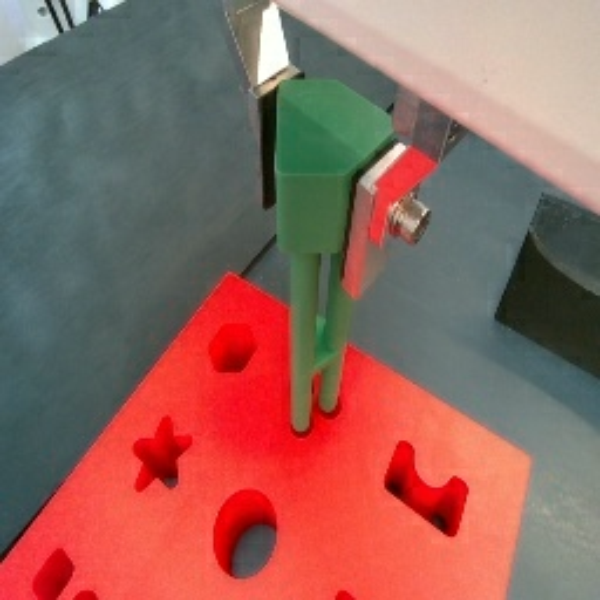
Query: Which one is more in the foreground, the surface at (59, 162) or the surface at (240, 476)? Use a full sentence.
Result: For the surface at (59, 162) versus the surface at (240, 476), closer to the camera is the surface at (240, 476).
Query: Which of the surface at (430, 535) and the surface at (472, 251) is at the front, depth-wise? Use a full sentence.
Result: Between the surface at (430, 535) and the surface at (472, 251), the one more in the foreground is the surface at (430, 535).
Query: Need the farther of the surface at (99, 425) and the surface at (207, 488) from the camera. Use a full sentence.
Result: In this photo, of the surface at (99, 425) and the surface at (207, 488), the more distant one is the surface at (99, 425).
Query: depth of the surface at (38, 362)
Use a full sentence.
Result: The distance from the camera to the surface at (38, 362) is 266 millimeters.
